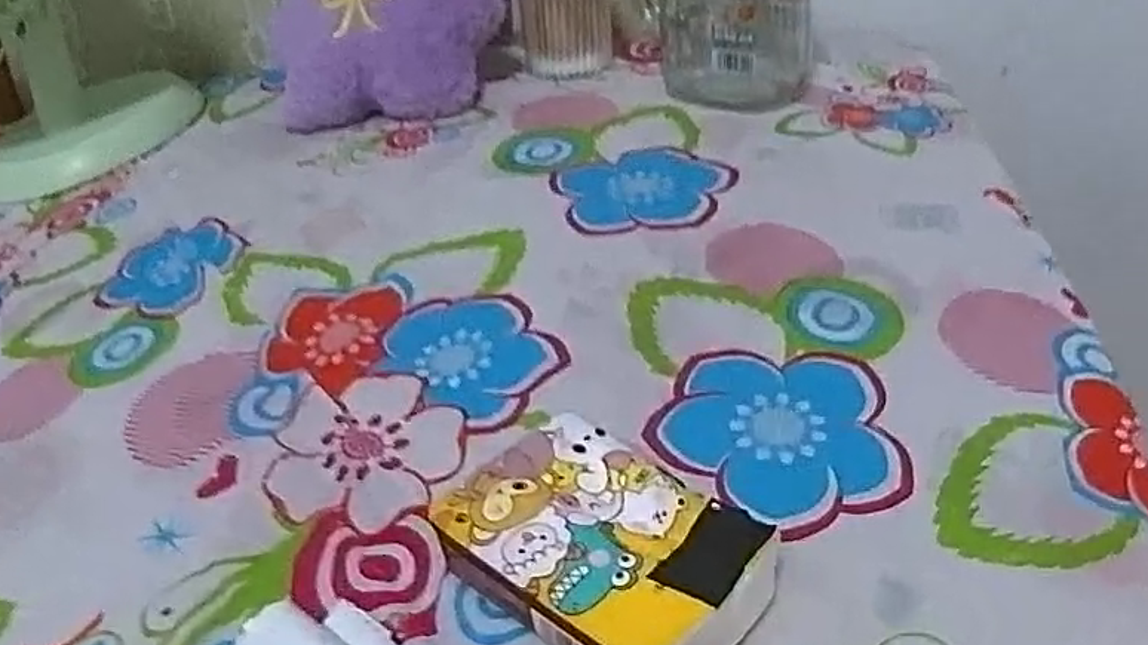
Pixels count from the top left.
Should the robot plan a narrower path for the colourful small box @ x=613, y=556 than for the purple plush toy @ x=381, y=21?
yes
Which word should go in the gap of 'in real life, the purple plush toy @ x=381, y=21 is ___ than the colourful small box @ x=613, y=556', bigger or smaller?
bigger
